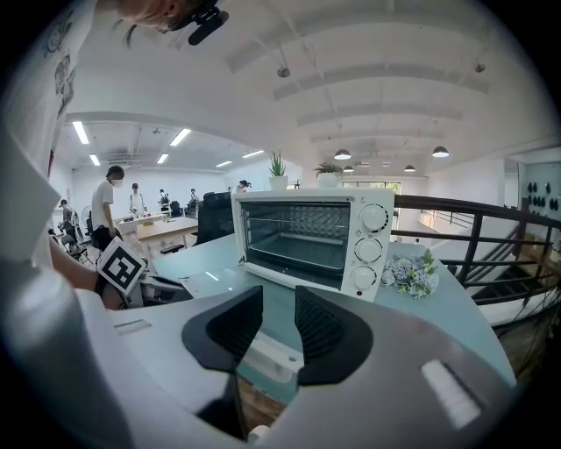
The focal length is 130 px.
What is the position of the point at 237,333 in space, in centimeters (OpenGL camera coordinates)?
(-2.7, -7.2, -6.7)

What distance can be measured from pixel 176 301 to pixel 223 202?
126.9cm

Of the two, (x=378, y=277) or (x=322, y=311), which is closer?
(x=322, y=311)

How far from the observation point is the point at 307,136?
13.525ft

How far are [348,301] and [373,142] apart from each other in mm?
5710

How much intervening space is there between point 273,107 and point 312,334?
4.111 metres

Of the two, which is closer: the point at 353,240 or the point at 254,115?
the point at 353,240

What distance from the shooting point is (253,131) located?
2610 millimetres

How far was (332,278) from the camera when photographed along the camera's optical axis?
1.031 ft

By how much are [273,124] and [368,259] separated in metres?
3.920

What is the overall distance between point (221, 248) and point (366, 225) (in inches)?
25.86

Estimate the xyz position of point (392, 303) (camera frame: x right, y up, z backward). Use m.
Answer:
(0.274, -0.202, -0.233)

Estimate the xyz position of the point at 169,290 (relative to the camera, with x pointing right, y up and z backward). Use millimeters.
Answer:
(-209, -131, -189)

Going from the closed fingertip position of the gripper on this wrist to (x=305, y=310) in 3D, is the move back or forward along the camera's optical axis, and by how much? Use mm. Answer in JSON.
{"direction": "back", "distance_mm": 24}

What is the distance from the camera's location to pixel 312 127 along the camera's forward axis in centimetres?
366.2

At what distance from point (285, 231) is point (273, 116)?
3.650 m

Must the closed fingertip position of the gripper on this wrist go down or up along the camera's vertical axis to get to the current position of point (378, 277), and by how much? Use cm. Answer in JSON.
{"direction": "down", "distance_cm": 6.0}

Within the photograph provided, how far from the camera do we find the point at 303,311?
84mm

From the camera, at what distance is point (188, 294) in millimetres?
227

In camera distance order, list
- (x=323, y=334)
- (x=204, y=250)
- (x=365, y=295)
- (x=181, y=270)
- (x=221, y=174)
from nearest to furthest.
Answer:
(x=323, y=334)
(x=365, y=295)
(x=181, y=270)
(x=204, y=250)
(x=221, y=174)

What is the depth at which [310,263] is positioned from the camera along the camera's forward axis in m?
0.336

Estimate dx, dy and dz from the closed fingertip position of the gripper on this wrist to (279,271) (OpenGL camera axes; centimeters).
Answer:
(0.4, -10.2, -28.7)

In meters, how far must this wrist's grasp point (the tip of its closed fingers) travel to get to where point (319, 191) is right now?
0.208

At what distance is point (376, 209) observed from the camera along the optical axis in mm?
203

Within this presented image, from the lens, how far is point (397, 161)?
3966 millimetres

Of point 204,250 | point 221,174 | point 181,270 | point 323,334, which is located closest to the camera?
point 323,334

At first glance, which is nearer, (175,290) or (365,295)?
(175,290)
